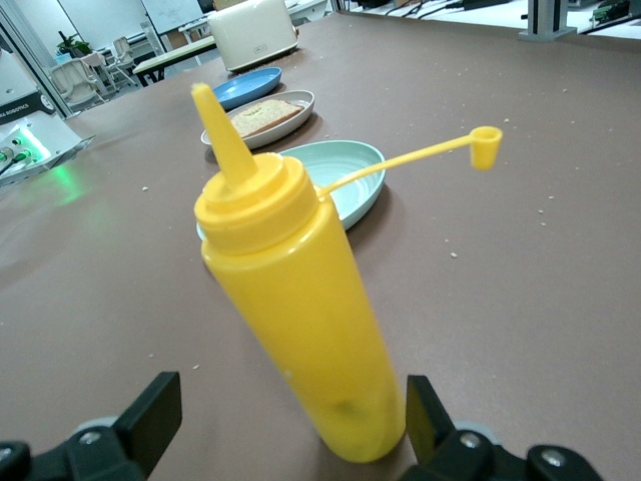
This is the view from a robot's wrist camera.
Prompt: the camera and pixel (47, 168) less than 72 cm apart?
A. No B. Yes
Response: A

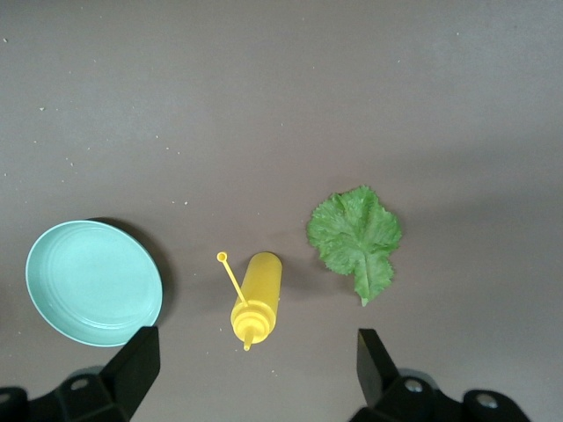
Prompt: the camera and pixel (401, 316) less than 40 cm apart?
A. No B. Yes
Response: A

